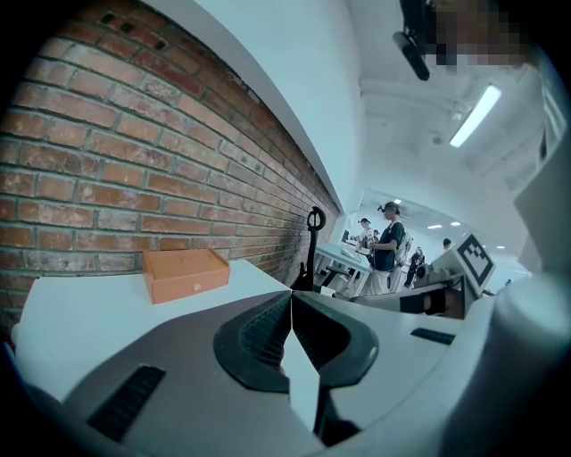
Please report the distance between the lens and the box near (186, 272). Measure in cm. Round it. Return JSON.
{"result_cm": 30}
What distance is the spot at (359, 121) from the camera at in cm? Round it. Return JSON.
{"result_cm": 150}
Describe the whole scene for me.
A gripper with dark jaws reaches over a white table beside a wall on the left, with an orange box resting on the table. In the background, several people stand in a bright room with white walls and ceiling lights. A black-and-white square marker is visible on the right.
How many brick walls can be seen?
One brick wall
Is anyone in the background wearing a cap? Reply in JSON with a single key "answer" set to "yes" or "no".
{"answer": "yes"}
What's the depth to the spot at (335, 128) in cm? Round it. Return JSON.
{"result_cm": 81}
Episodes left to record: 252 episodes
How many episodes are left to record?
252 episodes
